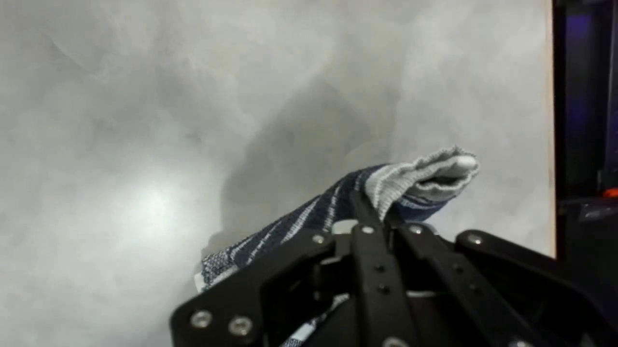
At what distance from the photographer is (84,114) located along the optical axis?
0.916 feet

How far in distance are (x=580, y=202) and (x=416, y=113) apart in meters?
0.243

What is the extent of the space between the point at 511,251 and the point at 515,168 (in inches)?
12.46

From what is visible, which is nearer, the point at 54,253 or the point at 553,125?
the point at 54,253

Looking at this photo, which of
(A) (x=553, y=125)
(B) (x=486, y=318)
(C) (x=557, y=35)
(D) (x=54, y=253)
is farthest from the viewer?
(A) (x=553, y=125)

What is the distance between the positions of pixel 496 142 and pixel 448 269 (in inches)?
12.57

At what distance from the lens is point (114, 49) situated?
10.61 inches

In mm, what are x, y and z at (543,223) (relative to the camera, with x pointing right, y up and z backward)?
(275, -57, -416)

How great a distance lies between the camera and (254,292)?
9.3cm

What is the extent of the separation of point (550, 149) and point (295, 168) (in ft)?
0.921

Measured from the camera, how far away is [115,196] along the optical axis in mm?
304

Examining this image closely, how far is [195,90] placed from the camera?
0.953 ft

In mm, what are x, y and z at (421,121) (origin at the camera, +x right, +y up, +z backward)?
(110, 52, -345)

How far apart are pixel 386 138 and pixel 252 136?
0.423 ft

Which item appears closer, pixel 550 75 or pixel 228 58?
pixel 228 58

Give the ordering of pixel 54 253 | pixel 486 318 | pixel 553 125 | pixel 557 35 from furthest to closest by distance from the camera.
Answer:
1. pixel 553 125
2. pixel 557 35
3. pixel 54 253
4. pixel 486 318

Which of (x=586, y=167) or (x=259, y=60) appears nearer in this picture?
(x=259, y=60)

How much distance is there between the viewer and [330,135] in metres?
0.328

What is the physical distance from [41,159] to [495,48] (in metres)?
0.407

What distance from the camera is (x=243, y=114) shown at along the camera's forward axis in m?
0.305

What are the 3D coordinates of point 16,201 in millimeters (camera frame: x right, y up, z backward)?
(-238, -22, -289)

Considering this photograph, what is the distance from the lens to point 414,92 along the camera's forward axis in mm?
333

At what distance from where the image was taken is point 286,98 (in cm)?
30.8
